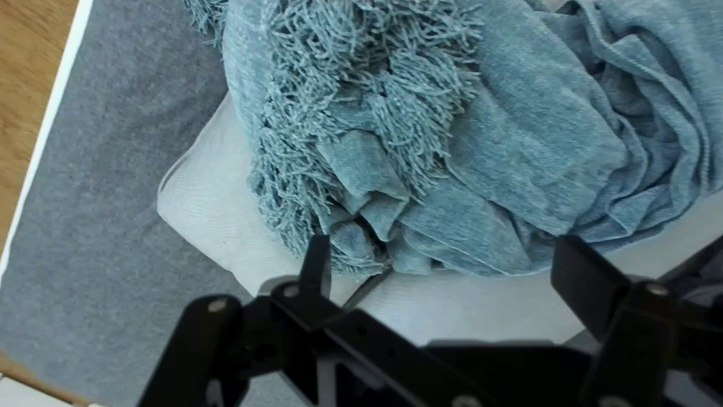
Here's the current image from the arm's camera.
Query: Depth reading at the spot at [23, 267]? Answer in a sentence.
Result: The picture puts the spot at [23, 267] at a depth of 91.7 cm.
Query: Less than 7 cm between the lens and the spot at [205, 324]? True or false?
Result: False.
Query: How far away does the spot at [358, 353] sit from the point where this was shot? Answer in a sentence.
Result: The spot at [358, 353] is at a depth of 8.5 cm.
